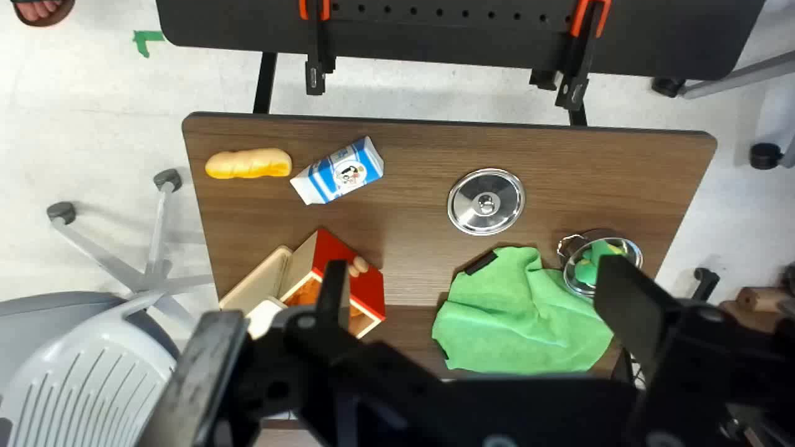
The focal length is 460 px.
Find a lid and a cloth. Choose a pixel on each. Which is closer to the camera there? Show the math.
Lid: at (487, 194), depth ~ 57.0 cm
Cloth: at (514, 326), depth ~ 67.2 cm
Compare the depths: 57.0 < 67.2
Answer: lid
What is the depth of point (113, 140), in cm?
127.7
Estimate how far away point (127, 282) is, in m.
1.310
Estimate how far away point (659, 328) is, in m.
0.126
